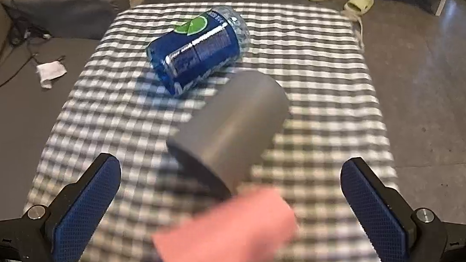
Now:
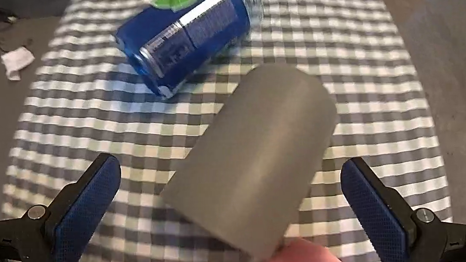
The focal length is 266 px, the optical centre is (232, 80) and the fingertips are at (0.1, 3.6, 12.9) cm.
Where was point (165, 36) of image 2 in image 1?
[181, 51]
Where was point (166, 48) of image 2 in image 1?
[181, 58]
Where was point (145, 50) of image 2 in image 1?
[167, 58]
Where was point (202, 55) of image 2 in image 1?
[205, 66]
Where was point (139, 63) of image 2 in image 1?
[162, 69]
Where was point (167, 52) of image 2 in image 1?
[181, 61]
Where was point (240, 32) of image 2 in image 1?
[233, 55]
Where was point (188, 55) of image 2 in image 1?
[194, 64]
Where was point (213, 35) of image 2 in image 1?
[213, 53]
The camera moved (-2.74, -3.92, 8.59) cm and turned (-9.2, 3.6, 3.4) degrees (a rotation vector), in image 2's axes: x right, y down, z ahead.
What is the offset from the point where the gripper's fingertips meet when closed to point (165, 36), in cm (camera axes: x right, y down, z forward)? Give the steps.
In image 1: (181, 51)
Lens distortion: small
Without the rotation = (181, 51) rotated by (9.2, -3.6, -3.4) degrees = (159, 10)
Parallax in y = 10 - 36 = -26 px
Pixels from centre = 10 - 80 = -70 px
Depth = (focal length * move down - pixels from centre * move ahead) / parallax = (266 * (-3.92) - (-70) * 8.59) / (-26) = (-1042.72 - (-601.3)) / (-26) = -441.42 / (-26) = 17.0 cm
Right of the camera ≈ -4.4 cm
Down from the camera ≈ -2.9 cm
Offset = (right, down, depth) - fingertips = (-4.4, -2.9, 17.0) - (0.1, 3.6, 12.9) = (-4.5, -6.5, 4.1) cm
Between the fingers? no
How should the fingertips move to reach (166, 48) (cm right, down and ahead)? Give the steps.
In image 1: (181, 58)
Lens distortion: small
Without the rotation = (181, 58) rotated by (9.2, -3.6, -3.4) degrees = (159, 17)
Parallax in y = 17 - 48 = -31 px
Pixels from centre = 17 - 80 = -63 px
Depth = (focal length * move down - pixels from centre * move ahead) / parallax = (266 * (-3.92) - (-63) * 8.59) / (-31) = (-1042.72 - (-541.17)) / (-31) = -501.55 / (-31) = 16.2 cm
Right of the camera = (x - centre x) * depth / focal length = (166 - 232) * 16.2 / 266 = -4.0 cm
Down from the camera = (y - centre y) * depth / focal length = (48 - 80) * 16.2 / 266 = -1.9 cm
Offset = (right, down, depth) - fingertips = (-4.0, -1.9, 16.2) - (0.1, 3.6, 12.9) = (-4.1, -5.5, 3.3) cm
Between the fingers? no
